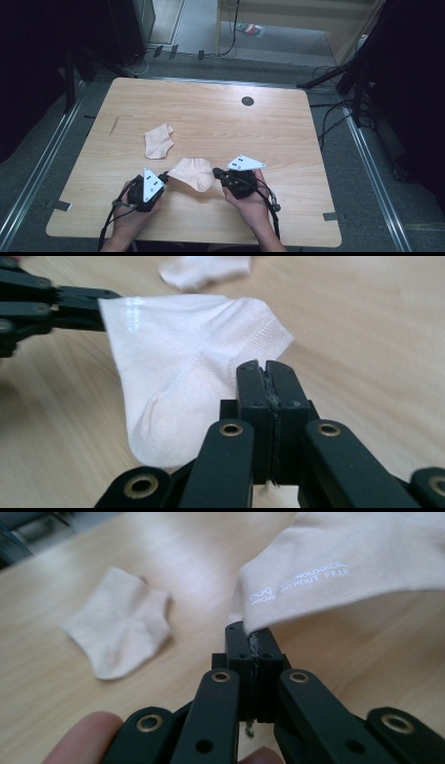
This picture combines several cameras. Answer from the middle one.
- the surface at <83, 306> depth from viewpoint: 18.3 cm.
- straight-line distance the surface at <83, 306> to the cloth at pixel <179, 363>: 9.8 cm.
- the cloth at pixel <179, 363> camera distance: 12.7 cm.
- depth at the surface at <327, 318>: 22.3 cm.
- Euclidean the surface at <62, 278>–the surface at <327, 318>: 30.8 cm.
